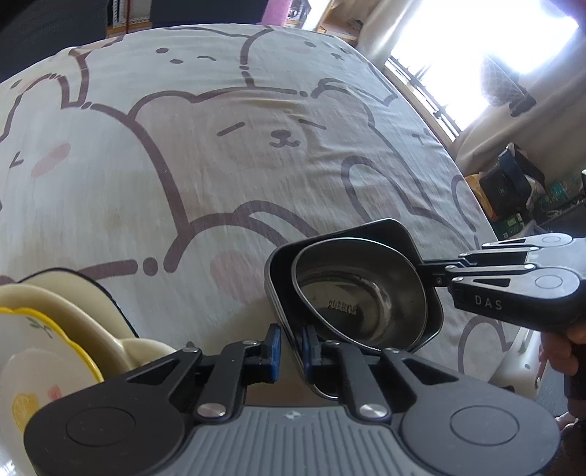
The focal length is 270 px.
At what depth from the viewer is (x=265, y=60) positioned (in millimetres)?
324

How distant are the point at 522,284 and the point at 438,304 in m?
0.084

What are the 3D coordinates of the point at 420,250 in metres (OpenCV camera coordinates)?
(0.146, -0.020, 0.286)

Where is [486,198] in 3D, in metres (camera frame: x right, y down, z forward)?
(1.237, -0.441, 1.377)

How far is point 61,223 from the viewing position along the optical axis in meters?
0.167

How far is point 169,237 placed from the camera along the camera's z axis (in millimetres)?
198

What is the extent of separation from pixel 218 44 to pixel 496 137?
77.13 inches

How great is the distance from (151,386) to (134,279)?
13.9 cm

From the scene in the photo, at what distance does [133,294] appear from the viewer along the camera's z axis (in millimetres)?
175

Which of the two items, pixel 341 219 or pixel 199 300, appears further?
pixel 341 219

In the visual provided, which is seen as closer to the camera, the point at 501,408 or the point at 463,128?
the point at 501,408

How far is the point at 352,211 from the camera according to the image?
269mm

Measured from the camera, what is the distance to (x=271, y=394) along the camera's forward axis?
7.28 inches

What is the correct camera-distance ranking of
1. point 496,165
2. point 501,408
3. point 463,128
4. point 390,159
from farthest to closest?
1. point 463,128
2. point 496,165
3. point 390,159
4. point 501,408

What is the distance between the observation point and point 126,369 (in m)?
0.108

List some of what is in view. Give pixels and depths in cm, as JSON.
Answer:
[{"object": "black square tray", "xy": [403, 234], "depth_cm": 20.6}]

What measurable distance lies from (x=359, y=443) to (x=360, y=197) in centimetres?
26.3

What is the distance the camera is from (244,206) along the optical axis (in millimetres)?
229
